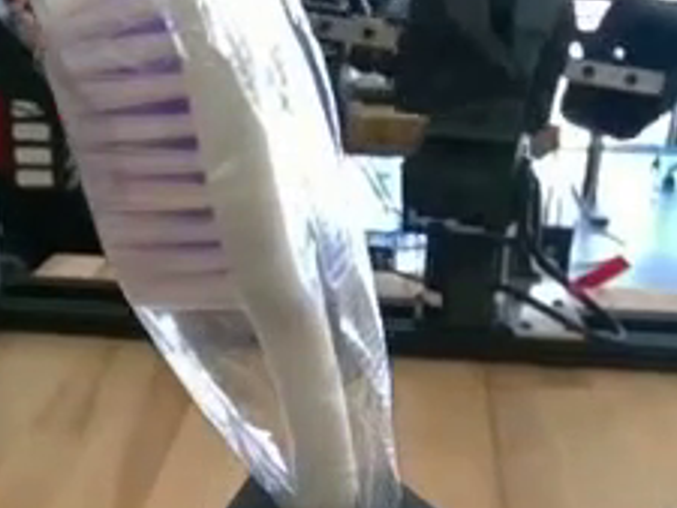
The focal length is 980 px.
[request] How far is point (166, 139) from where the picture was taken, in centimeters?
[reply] 9.0 cm
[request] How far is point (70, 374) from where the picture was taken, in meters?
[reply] 0.625 m
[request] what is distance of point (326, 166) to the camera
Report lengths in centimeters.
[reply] 9.7 cm
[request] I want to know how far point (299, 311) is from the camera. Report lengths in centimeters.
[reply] 9.1 cm
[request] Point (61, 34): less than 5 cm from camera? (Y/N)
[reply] N
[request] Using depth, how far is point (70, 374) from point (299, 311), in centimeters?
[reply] 56.6 cm
